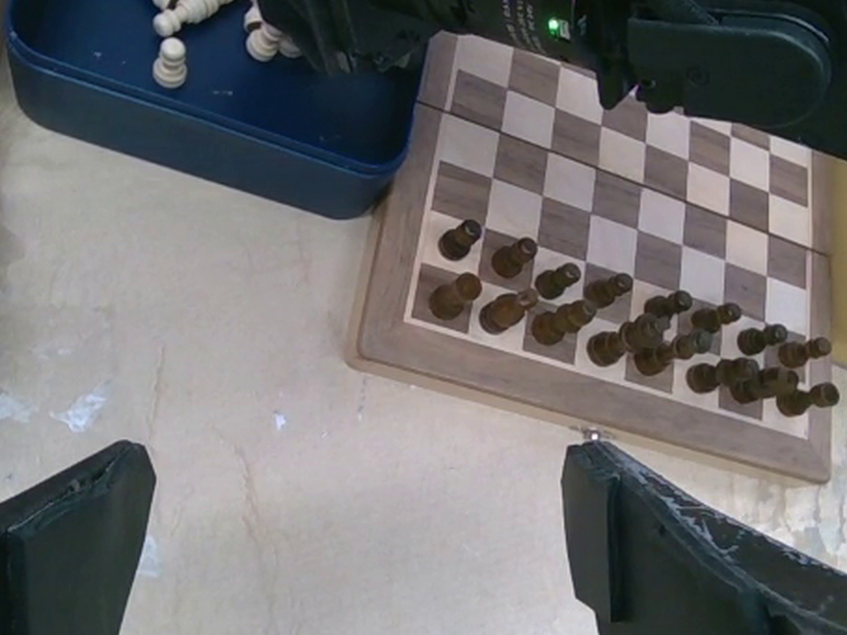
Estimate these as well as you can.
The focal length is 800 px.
Input: To get my fingers lined up with the board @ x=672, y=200, which way and how far do I move sideways?
Output: Right by 6.4 inches
Input: How far is the blue tray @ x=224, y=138 from where the fingertips are?
Output: 9.8 inches
Input: Distance the end effector must still advance to come level with the board?
Output: 11.4 inches
